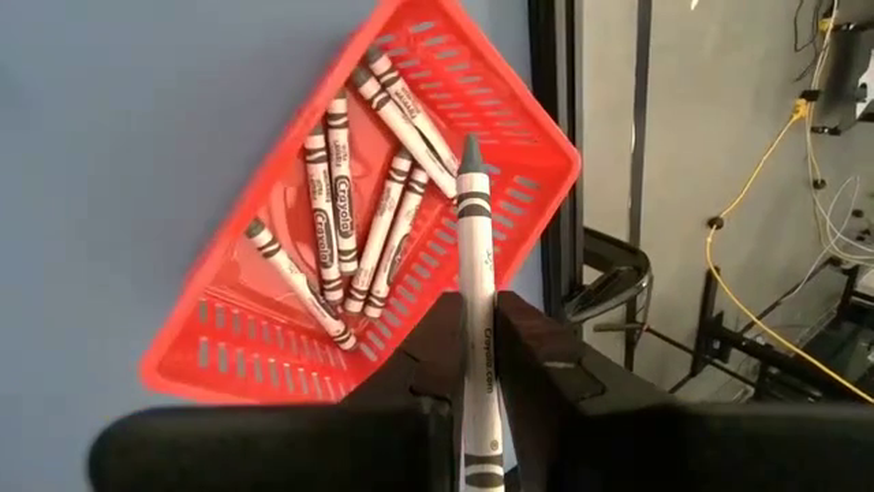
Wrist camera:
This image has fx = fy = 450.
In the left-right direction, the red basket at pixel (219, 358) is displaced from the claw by 8.8 cm left.
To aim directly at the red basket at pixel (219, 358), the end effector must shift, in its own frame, down.
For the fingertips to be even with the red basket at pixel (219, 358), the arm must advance 3.9 cm.
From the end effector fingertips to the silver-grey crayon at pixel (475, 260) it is 1.7 cm.
